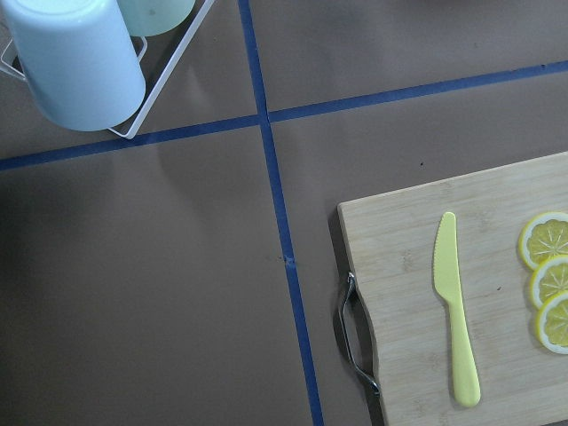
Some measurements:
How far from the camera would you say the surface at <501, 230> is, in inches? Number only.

14.6

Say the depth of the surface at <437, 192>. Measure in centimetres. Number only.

37.2

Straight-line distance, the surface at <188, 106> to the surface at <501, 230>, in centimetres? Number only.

30.6

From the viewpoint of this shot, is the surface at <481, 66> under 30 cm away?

no

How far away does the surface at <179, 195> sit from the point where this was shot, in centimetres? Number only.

37.7

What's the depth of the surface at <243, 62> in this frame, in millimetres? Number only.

379

